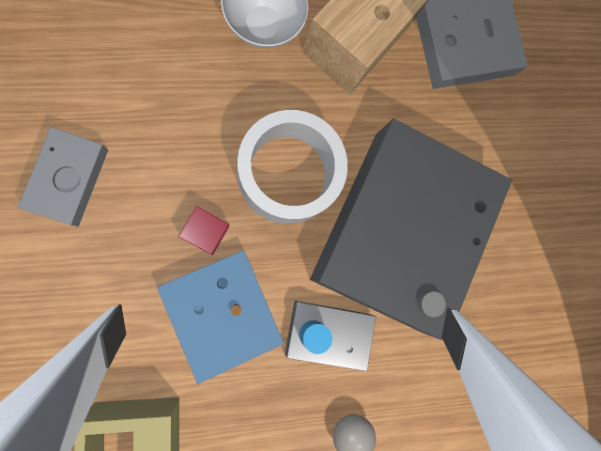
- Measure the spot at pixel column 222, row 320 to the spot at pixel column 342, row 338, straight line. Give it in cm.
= 11
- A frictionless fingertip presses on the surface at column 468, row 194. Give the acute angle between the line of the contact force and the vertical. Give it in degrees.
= 0
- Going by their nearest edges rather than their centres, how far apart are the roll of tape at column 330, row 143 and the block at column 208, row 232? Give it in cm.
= 3
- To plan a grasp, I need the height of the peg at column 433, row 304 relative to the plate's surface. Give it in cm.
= 1
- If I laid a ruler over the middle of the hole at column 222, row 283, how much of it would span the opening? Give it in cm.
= 1
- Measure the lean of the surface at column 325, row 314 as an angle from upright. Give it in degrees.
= 90
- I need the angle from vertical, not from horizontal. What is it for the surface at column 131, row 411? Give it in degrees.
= 0
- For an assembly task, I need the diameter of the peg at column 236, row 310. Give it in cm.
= 1
